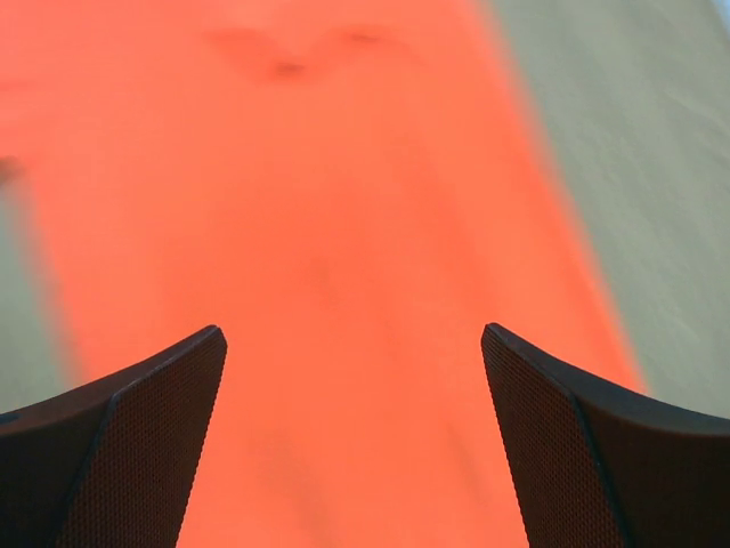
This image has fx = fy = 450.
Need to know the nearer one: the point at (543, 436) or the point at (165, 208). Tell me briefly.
It's the point at (543, 436).
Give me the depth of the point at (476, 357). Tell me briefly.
I'd estimate 30.3 cm.
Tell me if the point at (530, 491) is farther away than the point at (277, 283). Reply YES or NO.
NO
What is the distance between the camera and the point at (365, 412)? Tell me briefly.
It's roughly 29.7 cm from the lens.
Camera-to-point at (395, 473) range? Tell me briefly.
Depth: 29.5 cm.
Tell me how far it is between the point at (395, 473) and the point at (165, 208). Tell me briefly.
Estimated: 23.2 cm.
